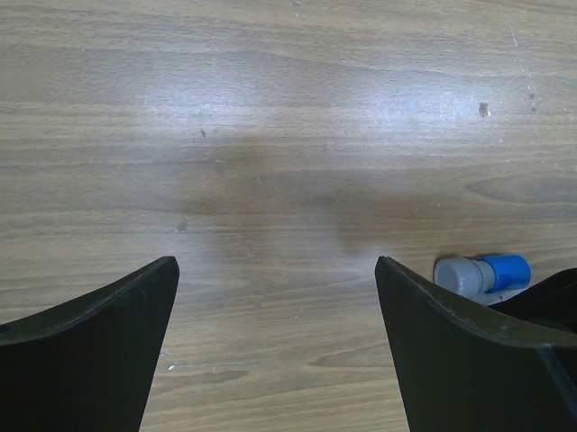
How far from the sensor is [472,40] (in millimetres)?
241

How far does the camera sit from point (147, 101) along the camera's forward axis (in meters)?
0.22

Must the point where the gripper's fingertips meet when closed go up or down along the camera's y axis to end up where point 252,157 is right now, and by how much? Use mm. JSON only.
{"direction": "up", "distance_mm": 61}

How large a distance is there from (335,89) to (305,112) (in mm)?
25

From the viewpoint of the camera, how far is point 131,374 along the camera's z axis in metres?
0.11

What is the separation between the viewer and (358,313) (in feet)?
0.91

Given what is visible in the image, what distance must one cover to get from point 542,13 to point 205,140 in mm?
250

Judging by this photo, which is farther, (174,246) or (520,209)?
(520,209)

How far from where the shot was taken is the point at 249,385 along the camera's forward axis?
0.28m

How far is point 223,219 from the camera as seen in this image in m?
0.24

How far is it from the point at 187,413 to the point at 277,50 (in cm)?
27.4

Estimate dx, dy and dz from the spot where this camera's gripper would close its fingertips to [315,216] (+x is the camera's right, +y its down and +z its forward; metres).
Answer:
(0.024, -0.022, 0.103)

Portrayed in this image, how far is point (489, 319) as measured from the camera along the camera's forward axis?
0.08 m

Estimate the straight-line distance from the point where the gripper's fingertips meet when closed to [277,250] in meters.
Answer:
0.10

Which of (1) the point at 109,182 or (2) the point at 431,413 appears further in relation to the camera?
(1) the point at 109,182

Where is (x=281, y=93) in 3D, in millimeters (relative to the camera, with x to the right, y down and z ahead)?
(-6, -83, 230)

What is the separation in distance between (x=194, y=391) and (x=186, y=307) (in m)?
0.07

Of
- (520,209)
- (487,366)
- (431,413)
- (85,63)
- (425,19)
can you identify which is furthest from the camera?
(520,209)

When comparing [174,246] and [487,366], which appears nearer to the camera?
[487,366]

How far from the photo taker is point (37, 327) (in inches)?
2.99

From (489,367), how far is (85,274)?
0.25 metres

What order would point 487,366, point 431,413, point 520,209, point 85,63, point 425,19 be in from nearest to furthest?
point 487,366
point 431,413
point 85,63
point 425,19
point 520,209

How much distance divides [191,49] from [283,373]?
242mm

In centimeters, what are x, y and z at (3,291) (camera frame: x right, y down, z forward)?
(-19.0, 4.7, 23.1)

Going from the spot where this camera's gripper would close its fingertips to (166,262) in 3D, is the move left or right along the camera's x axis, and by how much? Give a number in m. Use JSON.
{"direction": "left", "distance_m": 0.042}

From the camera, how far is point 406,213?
0.863ft

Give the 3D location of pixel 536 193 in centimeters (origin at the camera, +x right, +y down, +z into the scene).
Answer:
(19.5, -2.2, 27.7)
